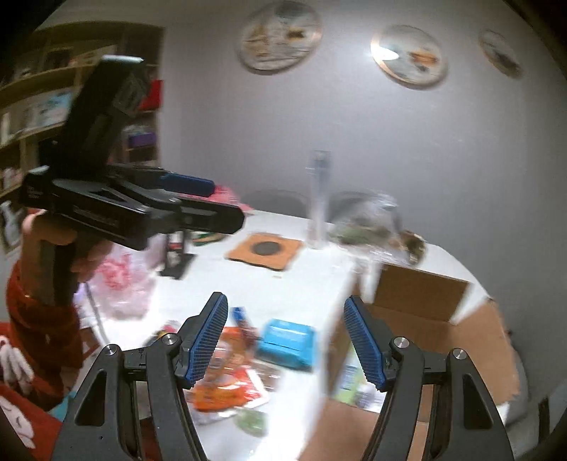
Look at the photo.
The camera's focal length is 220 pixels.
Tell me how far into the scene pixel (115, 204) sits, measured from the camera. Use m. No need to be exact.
approx. 0.09m
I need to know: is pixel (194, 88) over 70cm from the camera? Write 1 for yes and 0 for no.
1
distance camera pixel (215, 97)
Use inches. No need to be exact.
approx. 50in
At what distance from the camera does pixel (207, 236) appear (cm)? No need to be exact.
approx. 69cm
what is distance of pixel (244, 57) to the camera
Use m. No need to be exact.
approx. 1.06m
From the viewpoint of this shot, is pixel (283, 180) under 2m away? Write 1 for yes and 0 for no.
1
